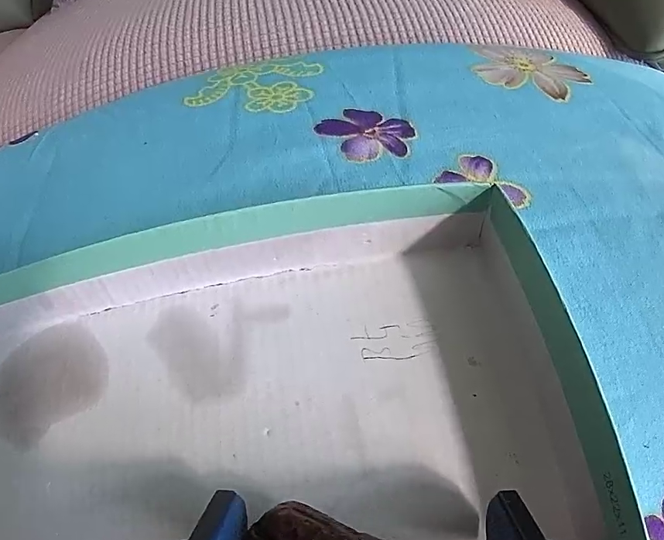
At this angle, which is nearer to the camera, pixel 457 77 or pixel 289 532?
pixel 289 532

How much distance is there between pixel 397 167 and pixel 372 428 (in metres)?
0.122

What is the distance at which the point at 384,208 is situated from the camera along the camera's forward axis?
161 mm

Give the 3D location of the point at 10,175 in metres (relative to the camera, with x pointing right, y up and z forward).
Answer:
(-0.202, 0.072, 0.249)

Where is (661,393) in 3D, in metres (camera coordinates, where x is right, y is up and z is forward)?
(0.115, -0.037, 0.132)

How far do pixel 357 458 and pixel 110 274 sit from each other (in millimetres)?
109

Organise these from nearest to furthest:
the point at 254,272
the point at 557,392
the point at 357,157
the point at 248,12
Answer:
the point at 557,392 → the point at 254,272 → the point at 357,157 → the point at 248,12

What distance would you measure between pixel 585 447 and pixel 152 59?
1.244 feet

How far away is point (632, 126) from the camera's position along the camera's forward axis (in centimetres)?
23.7

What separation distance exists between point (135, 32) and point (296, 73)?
0.202m

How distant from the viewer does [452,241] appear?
0.172 m

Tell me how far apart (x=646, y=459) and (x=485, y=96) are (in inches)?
8.13

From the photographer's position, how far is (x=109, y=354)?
0.159m

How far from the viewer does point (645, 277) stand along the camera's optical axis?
0.165m

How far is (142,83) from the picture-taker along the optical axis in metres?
0.325

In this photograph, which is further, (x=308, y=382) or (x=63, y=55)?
(x=63, y=55)

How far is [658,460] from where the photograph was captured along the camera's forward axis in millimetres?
117

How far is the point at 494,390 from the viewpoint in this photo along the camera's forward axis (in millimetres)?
138

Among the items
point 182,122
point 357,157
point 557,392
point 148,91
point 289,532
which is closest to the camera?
point 289,532

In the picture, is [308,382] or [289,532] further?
[308,382]

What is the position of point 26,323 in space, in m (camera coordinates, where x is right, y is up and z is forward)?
(-0.126, -0.015, 0.167)

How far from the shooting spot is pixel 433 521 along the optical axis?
11.5cm

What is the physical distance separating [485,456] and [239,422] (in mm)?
76
